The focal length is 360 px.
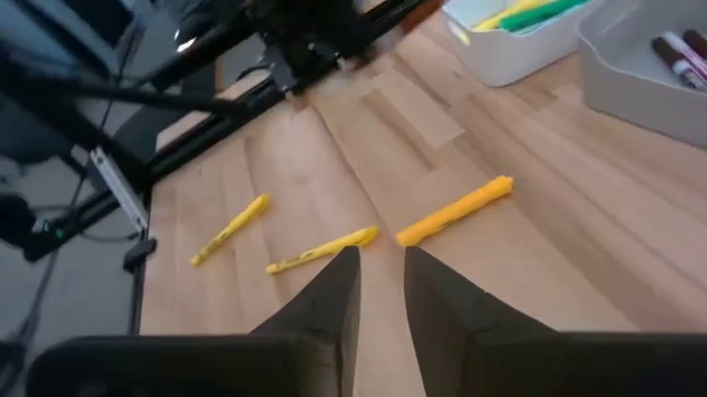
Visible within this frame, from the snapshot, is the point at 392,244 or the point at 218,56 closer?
the point at 392,244

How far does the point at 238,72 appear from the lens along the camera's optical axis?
2.586ft

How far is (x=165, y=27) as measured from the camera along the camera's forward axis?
3.389 feet

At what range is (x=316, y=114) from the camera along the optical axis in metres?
0.563

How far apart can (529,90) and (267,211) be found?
0.350m

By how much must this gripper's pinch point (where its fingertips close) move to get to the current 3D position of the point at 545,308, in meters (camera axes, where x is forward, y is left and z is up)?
(0.159, -0.137, -0.063)

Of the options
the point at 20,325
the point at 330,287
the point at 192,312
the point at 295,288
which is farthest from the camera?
the point at 20,325

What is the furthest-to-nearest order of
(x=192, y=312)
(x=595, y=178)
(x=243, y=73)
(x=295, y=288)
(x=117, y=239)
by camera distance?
(x=243, y=73)
(x=117, y=239)
(x=192, y=312)
(x=295, y=288)
(x=595, y=178)

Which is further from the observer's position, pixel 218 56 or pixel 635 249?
pixel 218 56

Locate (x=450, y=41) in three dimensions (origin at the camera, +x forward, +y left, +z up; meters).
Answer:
(0.527, -0.148, 0.236)

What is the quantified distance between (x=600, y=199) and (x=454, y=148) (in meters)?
0.151

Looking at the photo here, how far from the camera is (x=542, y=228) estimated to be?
305mm

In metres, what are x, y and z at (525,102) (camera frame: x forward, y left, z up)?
(0.397, -0.195, 0.110)

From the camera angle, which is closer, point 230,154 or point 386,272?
point 386,272

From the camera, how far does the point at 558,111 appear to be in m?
0.371

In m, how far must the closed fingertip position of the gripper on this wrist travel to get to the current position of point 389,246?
0.254

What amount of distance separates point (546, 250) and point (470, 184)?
9.9 cm

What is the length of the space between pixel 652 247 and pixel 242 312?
1.233 feet

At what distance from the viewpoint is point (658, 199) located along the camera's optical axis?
0.280 meters

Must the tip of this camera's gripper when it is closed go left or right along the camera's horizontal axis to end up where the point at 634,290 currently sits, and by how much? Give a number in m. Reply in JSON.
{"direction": "right", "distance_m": 0.191}

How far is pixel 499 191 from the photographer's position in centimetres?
33.1

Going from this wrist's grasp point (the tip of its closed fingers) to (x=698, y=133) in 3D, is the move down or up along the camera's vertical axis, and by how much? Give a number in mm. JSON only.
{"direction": "up", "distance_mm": 71}

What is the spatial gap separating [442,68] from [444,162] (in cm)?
17.5

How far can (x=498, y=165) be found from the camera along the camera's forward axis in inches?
14.30

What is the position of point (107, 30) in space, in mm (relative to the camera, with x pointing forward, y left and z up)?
(4683, 3210, 2254)

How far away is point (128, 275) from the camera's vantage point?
523 millimetres

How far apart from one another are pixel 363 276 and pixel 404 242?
0.175 feet
